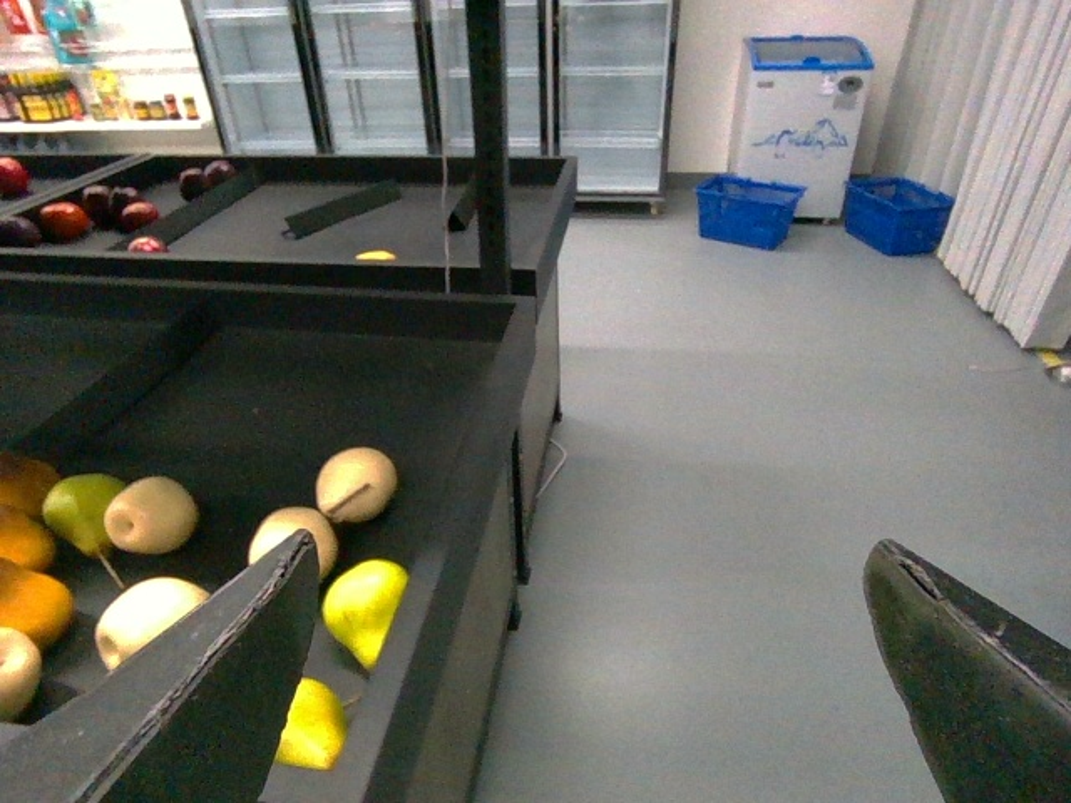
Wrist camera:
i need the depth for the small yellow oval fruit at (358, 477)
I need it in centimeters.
69.4
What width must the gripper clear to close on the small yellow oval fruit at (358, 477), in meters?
0.083
